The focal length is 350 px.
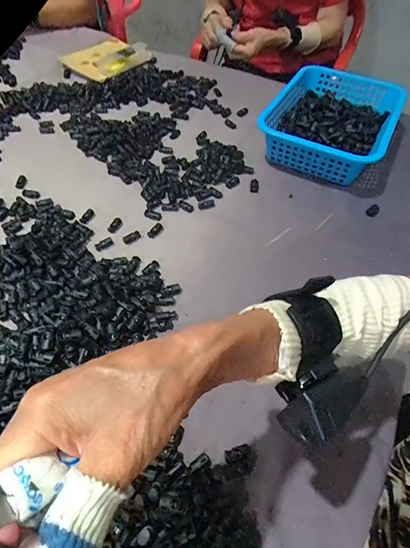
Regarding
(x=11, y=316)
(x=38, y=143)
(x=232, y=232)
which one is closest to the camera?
(x=11, y=316)

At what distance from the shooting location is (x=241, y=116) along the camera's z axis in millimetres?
787

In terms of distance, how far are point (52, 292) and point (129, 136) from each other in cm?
37.7

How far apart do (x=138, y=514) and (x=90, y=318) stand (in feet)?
0.690

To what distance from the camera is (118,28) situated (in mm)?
1303

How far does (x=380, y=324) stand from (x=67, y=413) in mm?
222

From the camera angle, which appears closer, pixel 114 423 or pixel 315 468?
pixel 114 423

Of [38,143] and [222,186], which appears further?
[38,143]

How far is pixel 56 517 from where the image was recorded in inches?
5.27

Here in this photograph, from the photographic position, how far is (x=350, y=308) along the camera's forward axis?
0.848 ft

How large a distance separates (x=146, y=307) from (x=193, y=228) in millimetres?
168

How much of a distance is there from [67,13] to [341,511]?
4.079 feet

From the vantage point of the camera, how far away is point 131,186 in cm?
63.0

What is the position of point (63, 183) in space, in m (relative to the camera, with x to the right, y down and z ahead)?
(-0.255, -0.162, 0.637)

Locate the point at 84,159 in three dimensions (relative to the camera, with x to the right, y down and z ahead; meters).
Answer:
(-0.230, -0.219, 0.675)

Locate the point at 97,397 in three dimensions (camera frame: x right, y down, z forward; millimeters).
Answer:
(-48, 55, 158)

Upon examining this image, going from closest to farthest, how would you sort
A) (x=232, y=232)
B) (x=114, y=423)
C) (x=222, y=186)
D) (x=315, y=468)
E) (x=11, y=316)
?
(x=114, y=423)
(x=315, y=468)
(x=11, y=316)
(x=232, y=232)
(x=222, y=186)

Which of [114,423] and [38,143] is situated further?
[38,143]

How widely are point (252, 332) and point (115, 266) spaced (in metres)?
0.335

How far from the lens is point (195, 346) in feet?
0.610

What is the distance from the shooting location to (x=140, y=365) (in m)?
0.169

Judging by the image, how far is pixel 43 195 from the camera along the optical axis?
62.1 centimetres

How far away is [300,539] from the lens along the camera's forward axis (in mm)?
331
